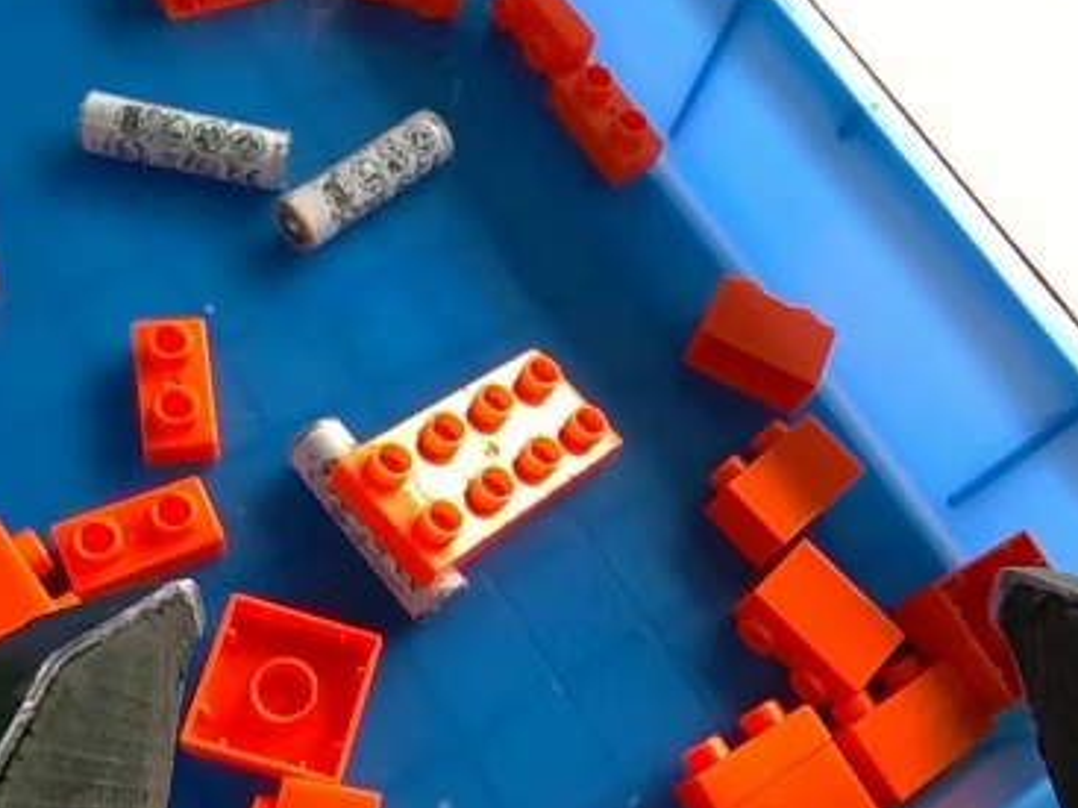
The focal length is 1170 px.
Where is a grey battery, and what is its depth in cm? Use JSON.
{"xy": [121, 127], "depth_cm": 24.7}
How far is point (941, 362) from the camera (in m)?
0.246
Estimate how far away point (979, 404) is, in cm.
24.3
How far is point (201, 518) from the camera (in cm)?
22.0
